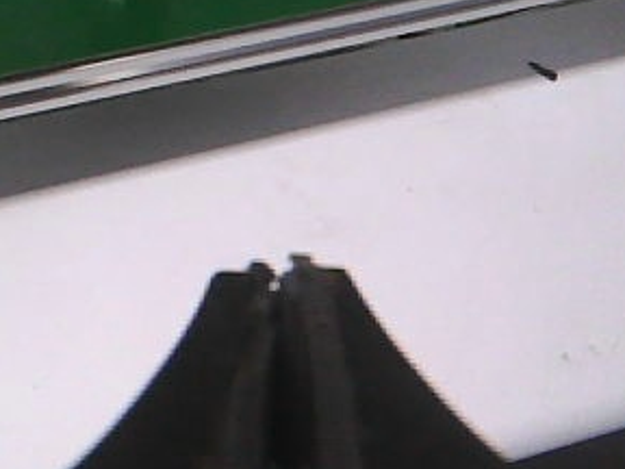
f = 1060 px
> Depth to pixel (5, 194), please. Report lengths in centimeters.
I'd estimate 38.3cm.
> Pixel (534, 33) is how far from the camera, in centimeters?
Around 44.3cm.
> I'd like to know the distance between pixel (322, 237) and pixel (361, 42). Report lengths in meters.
The distance is about 0.073m.
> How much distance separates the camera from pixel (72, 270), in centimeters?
It's roughly 37.3cm from the lens.
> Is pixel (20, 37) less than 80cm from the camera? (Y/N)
Y
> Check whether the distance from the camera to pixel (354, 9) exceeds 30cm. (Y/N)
Y
